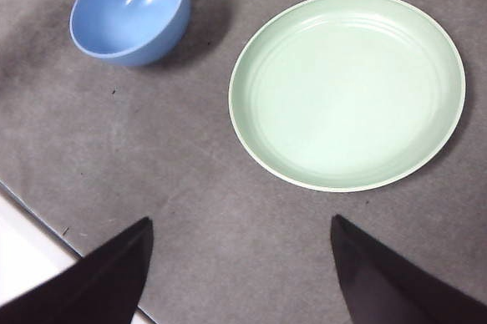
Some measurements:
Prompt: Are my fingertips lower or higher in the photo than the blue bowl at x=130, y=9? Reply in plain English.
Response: The fingertips are lower in the photo.

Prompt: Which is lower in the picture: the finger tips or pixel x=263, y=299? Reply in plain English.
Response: Pixel x=263, y=299 is lower in the picture.

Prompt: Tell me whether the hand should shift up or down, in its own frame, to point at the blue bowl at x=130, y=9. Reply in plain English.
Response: In the end effector's frame, pointing straight at the blue bowl at x=130, y=9 requires the gripper to move up.

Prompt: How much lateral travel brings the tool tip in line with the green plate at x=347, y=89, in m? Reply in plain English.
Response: For the fingers to line up with the green plate at x=347, y=89, the hand should shift 0.099 m to the right.

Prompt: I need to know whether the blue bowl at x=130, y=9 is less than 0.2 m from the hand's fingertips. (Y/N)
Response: N.

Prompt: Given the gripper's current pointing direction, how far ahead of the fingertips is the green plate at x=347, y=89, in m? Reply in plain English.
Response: Along the gripper's pointing direction, the green plate at x=347, y=89 lies ahead of the fingertips by 0.239 m.

